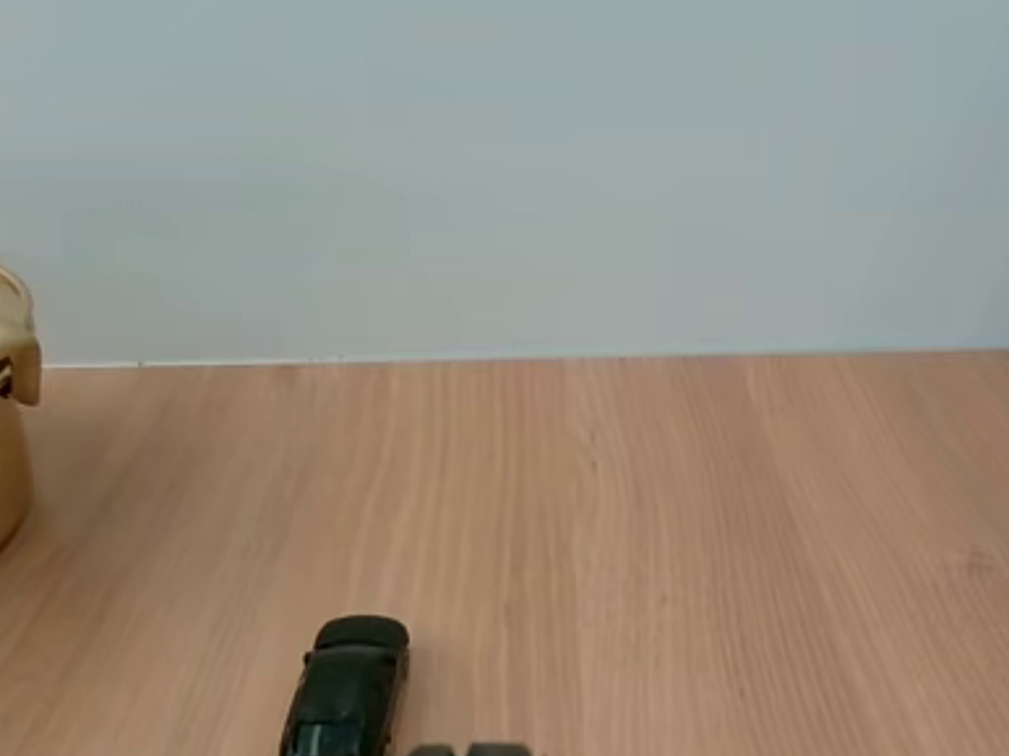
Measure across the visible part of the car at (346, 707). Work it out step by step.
Real span ≈ 2.7 cm
Endpoints: (295, 695), (391, 719)
Span in pixels = √((391 − 295)² + (719 − 695)²) = 99 px
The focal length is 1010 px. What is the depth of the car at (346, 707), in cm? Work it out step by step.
Depth = focal length × real span ÷ span in pixels = 1010 × 2.7 ÷ 99 = 27.5 cm
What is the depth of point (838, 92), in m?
0.419
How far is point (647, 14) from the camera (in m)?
0.399
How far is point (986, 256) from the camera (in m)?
0.462
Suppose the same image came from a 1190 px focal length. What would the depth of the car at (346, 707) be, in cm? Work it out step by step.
Depth = focal length × real span ÷ span in pixels = 1190 × 2.7 ÷ 99 = 32.5 cm
